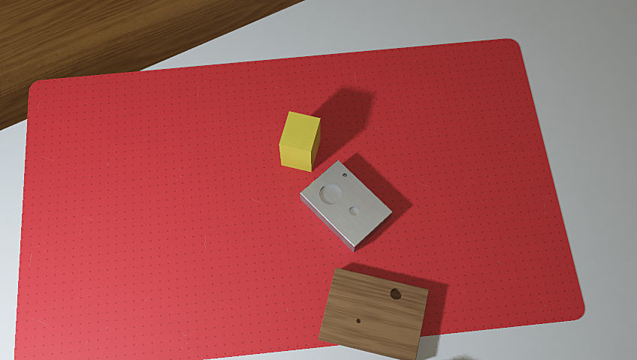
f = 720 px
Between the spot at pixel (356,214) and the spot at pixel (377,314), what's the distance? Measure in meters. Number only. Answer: 0.115
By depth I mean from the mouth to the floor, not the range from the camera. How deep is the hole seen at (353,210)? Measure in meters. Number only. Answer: 0.004
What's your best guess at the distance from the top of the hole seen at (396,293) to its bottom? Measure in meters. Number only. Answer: 0.009
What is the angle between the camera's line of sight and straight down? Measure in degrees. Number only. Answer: 23
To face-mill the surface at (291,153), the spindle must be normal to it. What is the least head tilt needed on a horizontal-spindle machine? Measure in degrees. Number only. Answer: 0
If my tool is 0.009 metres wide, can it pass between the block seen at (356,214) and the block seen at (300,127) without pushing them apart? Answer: yes
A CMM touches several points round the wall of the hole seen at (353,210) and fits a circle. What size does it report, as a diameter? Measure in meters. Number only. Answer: 0.011
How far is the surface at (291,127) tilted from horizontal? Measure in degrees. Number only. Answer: 0
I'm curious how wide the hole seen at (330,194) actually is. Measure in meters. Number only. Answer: 0.025
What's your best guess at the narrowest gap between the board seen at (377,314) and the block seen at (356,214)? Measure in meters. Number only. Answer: 0.027
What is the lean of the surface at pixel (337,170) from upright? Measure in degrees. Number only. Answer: 90
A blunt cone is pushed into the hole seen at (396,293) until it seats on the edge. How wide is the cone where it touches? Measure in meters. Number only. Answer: 0.013
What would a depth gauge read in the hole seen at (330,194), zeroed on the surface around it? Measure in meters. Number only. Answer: 0.004
